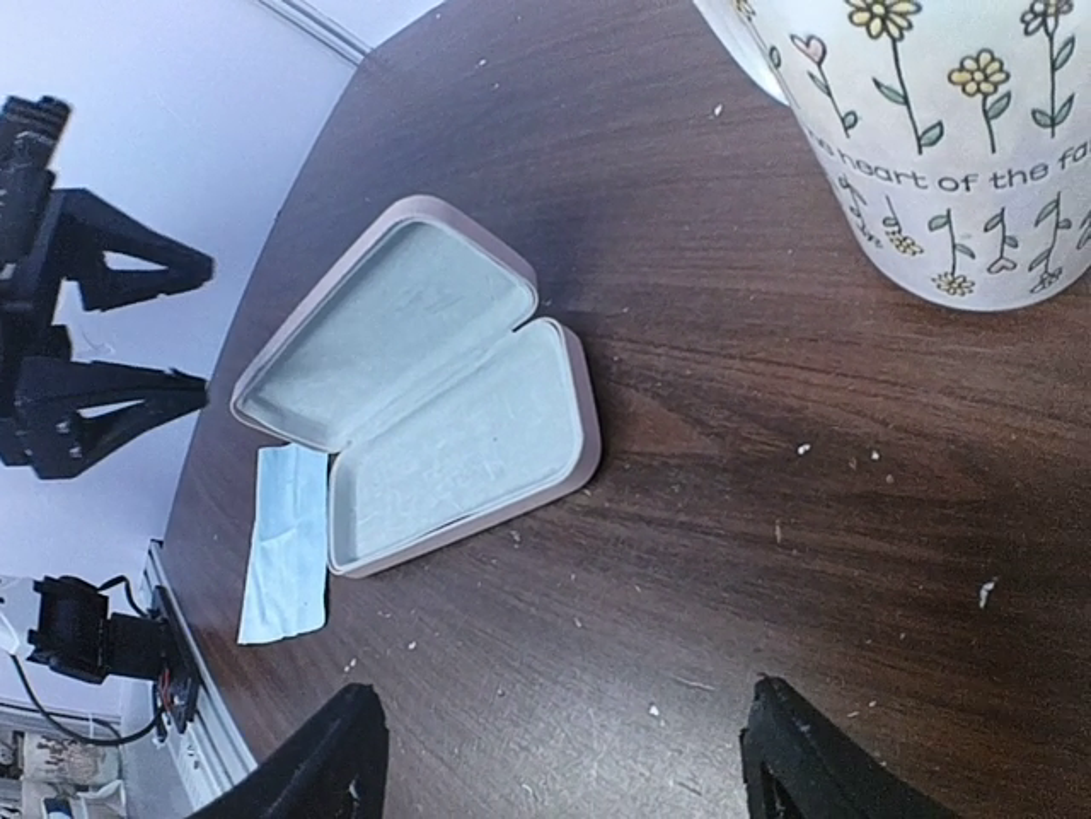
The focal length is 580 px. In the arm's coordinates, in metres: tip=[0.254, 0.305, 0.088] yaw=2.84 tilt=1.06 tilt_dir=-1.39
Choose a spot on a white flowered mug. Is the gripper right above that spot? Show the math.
White flowered mug: at (945, 111)
Where the gripper would land: (739, 690)
Error right in the picture ≈ 0.091 m
Error up in the picture ≈ 0.082 m
Picture right, in the arm's axes = (cos(yaw), sin(yaw)) = (cos(2.84), sin(2.84)) = (-0.955, 0.297)
Picture up, in the arm's axes = (-sin(yaw), cos(yaw)) = (-0.297, -0.955)
Move = error right × picture right + error up × picture up = 0.091 × (-0.955, 0.297) + 0.082 × (-0.297, -0.955) = (-0.111, -0.051) m
New position = tip + move = (0.254, 0.305) + (-0.111, -0.051) = (0.143, 0.254) m
Length of the move = √((-0.111)² + (-0.051)²) = 0.122 m
Lined up (within 0.02 m)? 0.122 ≥ 0.02, so no
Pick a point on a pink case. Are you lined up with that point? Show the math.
Pink case: at (415, 371)
Where the gripper would land: (739, 690)
Error right in the picture ≈ -0.123 m
Error up in the picture ≈ 0.139 m
Picture right, in the arm's axes = (cos(yaw), sin(yaw)) = (cos(2.84), sin(2.84)) = (-0.955, 0.297)
Picture up, in the arm's axes = (-sin(yaw), cos(yaw)) = (-0.297, -0.955)
Move = error right × picture right + error up × picture up = -0.123 × (-0.955, 0.297) + 0.139 × (-0.297, -0.955) = (0.076, -0.169) m
New position = tip + move = (0.254, 0.305) + (0.076, -0.169) = (0.330, 0.136) m
Length of the move = √(0.076² + (-0.169)²) = 0.185 m
Lined up (within 0.02 m)? 0.185 ≥ 0.02, so no
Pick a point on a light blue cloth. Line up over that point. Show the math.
Light blue cloth: at (285, 575)
Where the gripper would land: (739, 690)
Error right in the picture ≈ -0.281 m
Error up in the picture ≈ 0.063 m
Picture right, in the arm's axes = (cos(yaw), sin(yaw)) = (cos(2.84), sin(2.84)) = (-0.955, 0.297)
Picture up, in the arm's axes = (-sin(yaw), cos(yaw)) = (-0.297, -0.955)
Move = error right × picture right + error up × picture up = -0.281 × (-0.955, 0.297) + 0.063 × (-0.297, -0.955) = (0.250, -0.144) m
New position = tip + move = (0.254, 0.305) + (0.250, -0.144) = (0.504, 0.161) m
Length of the move = √(0.250² + (-0.144)²) = 0.289 m
Already lined up (within 0.02 m)? 0.289 ≥ 0.02, so no
